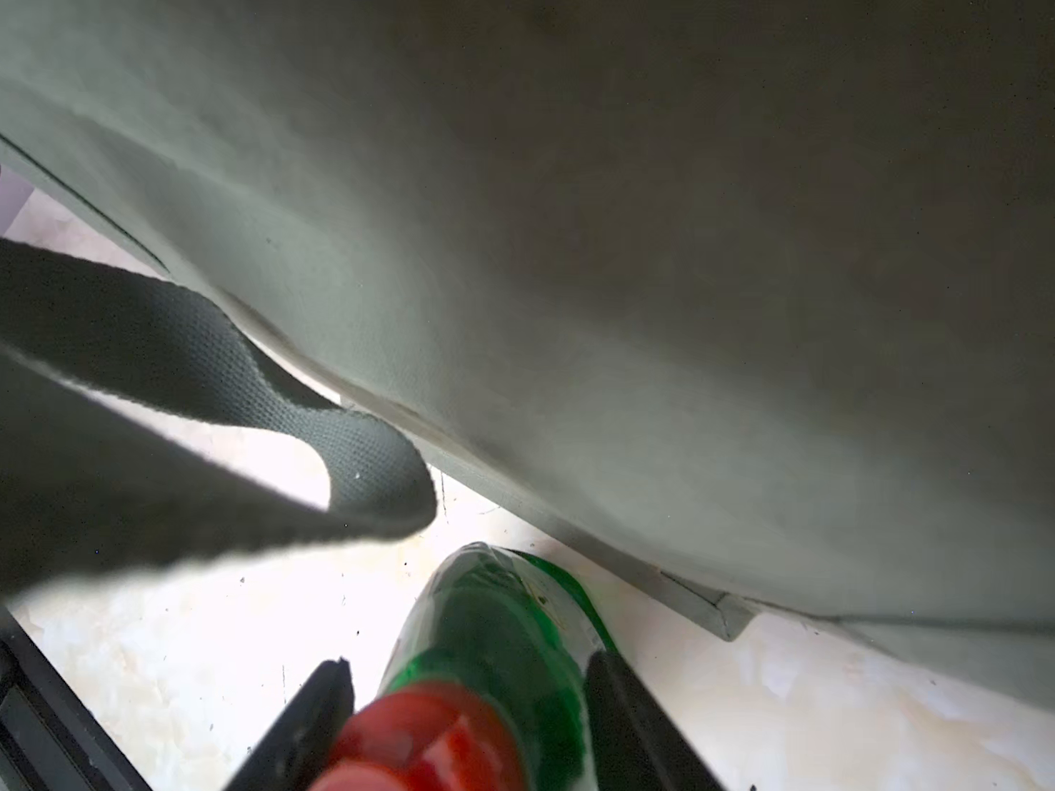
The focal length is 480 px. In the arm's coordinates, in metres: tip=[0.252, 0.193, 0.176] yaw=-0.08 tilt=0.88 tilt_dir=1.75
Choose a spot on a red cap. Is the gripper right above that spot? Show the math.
Red cap: at (418, 789)
Where the gripper would land: (473, 685)
Offset right in the picture ≈ 0.003 m
Offset up in the picture ≈ -0.008 m
Picture right, in the arm's axes = (cos(yaw), sin(yaw)) = (cos(-0.08), sin(-0.08)) = (0.997, -0.080)
Picture up, in the arm's axes = (-sin(yaw), cos(yaw)) = (0.080, 0.997)
Move = offset right · picture right + offset up · picture up = 0.003 · (0.997, -0.080) + (-0.008) · (0.080, 0.997) = (0.002, -0.008) m
Goal = tip + move = (0.252, 0.193) + (0.002, -0.008) = (0.254, 0.185) m
Distance to move = √(0.002² + (-0.008)²) = 0.008 m
Lined up (within 0.02 m)? 0.008 < 0.02, so yes
